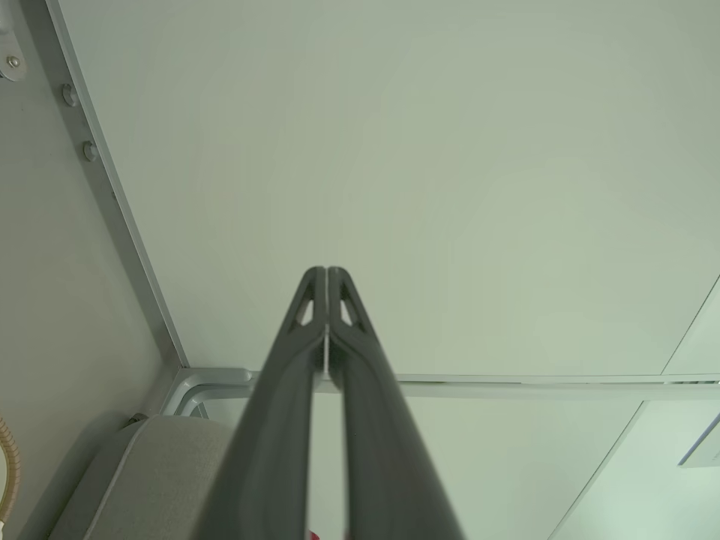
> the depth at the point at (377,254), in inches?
27.7 inches.
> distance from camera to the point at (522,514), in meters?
1.235 meters.
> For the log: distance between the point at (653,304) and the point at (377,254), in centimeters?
54.4 centimeters.
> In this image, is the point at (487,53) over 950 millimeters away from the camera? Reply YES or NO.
NO.
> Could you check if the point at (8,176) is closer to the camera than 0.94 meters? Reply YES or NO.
YES.
